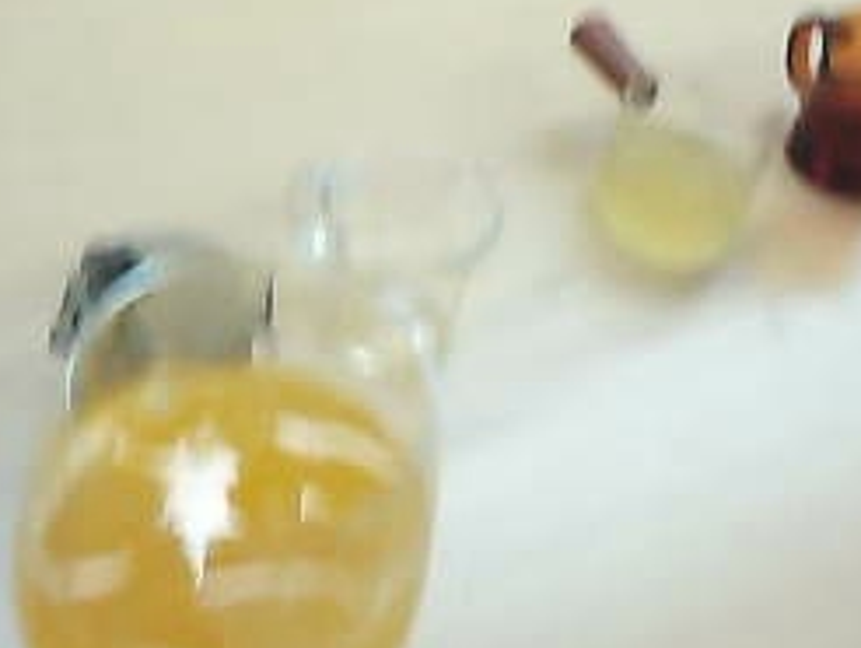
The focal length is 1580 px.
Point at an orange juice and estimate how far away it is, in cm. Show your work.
Position in the image: (225, 523)
Endpoints: (19, 567), (425, 567)
Apparent size = 425 - 19 = 406 px
Actual size ≈ 7.2 cm
Distance = focal length * actual size / apparent size = 1580 * 7.2 / 406 = 28.0 cm
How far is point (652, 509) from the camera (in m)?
0.521
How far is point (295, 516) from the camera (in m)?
0.286
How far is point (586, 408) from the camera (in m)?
0.549
